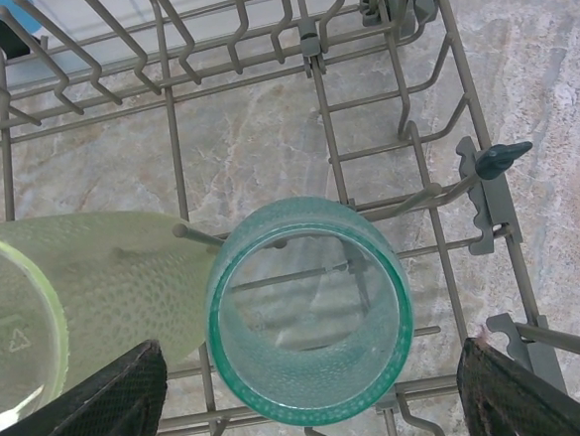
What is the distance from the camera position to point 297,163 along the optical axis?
0.25 m

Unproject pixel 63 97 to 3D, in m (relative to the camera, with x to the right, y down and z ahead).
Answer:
(-0.153, -0.081, 0.266)

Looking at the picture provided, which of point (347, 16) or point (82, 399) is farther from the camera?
point (347, 16)

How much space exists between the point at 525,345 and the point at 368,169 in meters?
0.14

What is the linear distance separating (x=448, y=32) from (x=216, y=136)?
6.16 inches

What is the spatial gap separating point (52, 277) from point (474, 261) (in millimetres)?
212

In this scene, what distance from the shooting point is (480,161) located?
12.3 centimetres

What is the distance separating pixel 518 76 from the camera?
0.793 ft

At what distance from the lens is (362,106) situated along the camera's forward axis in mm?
254

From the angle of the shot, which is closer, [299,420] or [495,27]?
[299,420]

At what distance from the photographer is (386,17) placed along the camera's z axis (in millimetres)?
217

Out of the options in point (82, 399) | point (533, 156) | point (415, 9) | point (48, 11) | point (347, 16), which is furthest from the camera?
point (48, 11)

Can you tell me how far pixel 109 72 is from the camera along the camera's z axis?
0.28 m

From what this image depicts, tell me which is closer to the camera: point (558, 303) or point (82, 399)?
point (82, 399)

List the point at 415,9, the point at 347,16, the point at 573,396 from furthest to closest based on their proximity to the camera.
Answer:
the point at 347,16, the point at 573,396, the point at 415,9

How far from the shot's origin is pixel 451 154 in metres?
0.24

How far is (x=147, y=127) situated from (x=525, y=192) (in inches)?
9.92

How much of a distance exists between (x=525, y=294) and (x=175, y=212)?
0.671 feet

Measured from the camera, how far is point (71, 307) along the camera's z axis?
0.10m

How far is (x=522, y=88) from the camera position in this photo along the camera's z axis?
240 mm

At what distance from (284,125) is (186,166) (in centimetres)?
7.1

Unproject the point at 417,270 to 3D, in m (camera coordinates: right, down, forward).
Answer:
(0.077, 0.031, 0.229)

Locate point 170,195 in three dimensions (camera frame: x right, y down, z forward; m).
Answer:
(-0.080, -0.015, 0.263)
